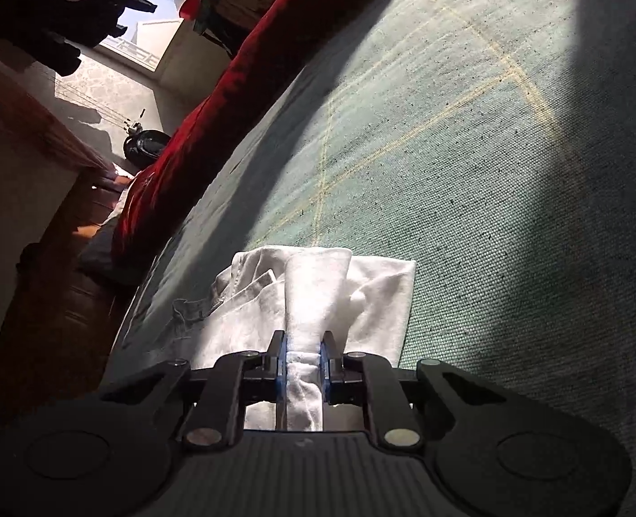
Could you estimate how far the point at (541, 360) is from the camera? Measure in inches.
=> I'd estimate 3.3 inches.
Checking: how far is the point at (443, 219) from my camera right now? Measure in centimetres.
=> It's 14.4 centimetres away.
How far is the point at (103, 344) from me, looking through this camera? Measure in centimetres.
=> The point at (103, 344) sits about 125.5 centimetres away.
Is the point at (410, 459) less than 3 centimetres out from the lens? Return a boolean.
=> False
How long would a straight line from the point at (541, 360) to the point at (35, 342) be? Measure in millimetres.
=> Best guess: 1639 millimetres.
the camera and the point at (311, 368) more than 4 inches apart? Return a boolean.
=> True
